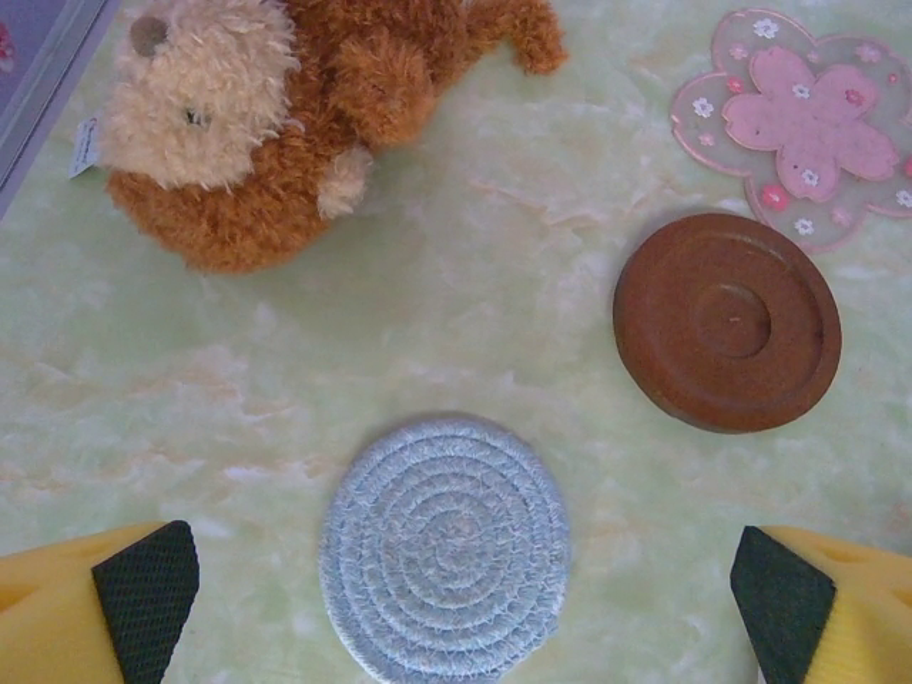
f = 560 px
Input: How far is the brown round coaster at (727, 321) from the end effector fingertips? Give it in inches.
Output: 8.8 in, roughly.
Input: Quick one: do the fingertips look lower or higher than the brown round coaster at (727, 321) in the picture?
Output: The fingertips are lower in the picture.
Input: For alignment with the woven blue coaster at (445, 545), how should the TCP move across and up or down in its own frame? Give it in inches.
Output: Go 0.3 in left and 4.5 in down.
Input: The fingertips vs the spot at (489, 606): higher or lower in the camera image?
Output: The fingertips are higher in the camera image.
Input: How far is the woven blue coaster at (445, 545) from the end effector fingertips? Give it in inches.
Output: 5.7 in, roughly.
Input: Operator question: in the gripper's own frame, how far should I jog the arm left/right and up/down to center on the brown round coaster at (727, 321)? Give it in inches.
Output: It's 5.0 in right and 2.0 in down.
